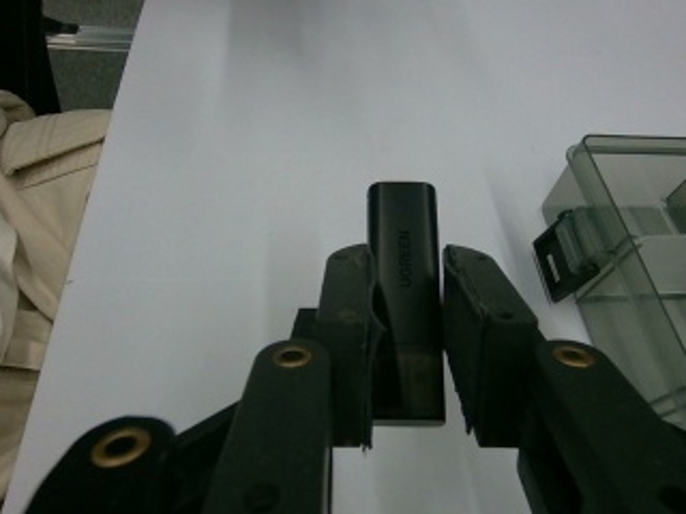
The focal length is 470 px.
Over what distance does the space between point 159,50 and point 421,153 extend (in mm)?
146

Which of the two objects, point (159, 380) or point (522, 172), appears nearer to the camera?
point (159, 380)

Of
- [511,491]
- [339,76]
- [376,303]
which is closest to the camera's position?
[376,303]

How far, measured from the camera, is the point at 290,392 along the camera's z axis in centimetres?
6.2

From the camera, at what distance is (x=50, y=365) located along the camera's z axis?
15.4cm

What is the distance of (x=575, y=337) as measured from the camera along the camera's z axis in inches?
6.73

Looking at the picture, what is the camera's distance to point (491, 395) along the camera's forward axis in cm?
7.4

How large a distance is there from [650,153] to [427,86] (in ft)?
0.38

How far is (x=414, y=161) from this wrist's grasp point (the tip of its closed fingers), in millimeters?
118

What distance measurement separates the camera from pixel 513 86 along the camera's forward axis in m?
0.25

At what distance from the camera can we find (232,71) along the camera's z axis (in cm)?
24.0

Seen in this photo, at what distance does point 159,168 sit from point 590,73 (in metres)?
0.24

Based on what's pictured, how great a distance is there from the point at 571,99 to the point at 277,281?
195mm

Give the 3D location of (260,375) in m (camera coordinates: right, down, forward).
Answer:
(-0.012, 0.017, 0.066)

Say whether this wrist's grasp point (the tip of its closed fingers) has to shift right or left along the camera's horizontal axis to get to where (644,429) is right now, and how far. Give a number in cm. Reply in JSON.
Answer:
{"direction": "right", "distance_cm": 2.1}

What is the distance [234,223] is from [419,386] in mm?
126

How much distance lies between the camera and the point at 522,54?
271mm

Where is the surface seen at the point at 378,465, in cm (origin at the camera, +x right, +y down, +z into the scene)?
(1.1, 6.5, 14.4)

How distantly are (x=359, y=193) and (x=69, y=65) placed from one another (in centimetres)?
125.8

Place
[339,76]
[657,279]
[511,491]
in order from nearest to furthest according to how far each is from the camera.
[511,491], [657,279], [339,76]

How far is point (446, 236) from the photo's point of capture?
7.60 inches

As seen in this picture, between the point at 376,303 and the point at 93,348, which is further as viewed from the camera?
the point at 93,348

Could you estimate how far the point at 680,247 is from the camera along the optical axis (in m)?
0.15

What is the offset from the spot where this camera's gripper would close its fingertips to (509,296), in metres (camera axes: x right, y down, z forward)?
(0.014, -0.002, -0.033)

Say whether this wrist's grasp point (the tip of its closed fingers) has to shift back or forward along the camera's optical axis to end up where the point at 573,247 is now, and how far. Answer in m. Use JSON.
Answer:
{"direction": "forward", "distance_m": 0.051}

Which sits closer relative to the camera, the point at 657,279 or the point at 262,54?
the point at 657,279

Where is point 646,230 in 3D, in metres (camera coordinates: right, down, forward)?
(0.137, -0.012, 0.202)
